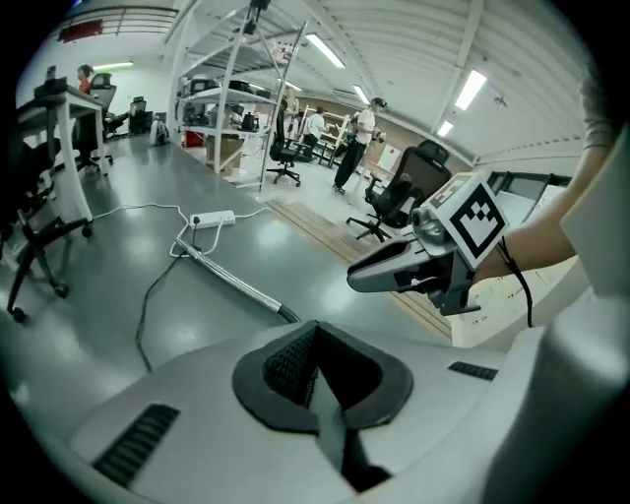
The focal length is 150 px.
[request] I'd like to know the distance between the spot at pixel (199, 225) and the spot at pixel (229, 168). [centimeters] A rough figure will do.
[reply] Straight line: 114 cm.
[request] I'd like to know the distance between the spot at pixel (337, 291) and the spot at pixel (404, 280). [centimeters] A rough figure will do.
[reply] Straight line: 50 cm.
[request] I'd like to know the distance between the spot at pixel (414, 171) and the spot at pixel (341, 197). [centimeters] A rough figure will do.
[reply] Straight line: 162 cm.
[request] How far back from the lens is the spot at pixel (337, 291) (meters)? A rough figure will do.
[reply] I'd say 0.63 m.
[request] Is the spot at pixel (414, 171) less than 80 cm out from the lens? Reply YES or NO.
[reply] NO
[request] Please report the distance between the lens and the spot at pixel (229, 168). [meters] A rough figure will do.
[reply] Depth: 1.37 m.
